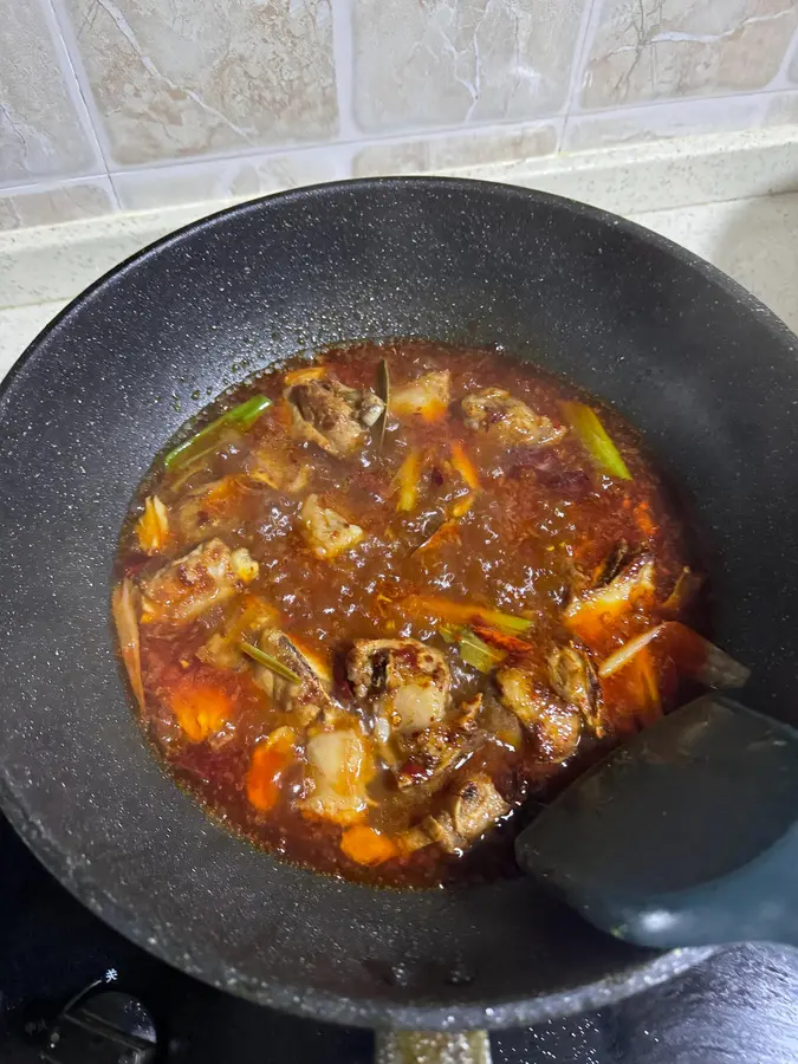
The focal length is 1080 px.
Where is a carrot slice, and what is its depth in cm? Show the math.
Pixel: (270, 767)
Edges: (255, 808), (284, 726)
Span in the image = √((284 - 255)² + (808 - 726)²) = 87 px
Actual span ≈ 3.0 cm
Depth = focal length · actual span / span in the image = 1080 · 3.0 / 87 = 37.2 cm
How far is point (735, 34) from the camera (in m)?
0.464
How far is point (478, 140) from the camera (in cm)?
48.4
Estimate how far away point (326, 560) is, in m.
0.410
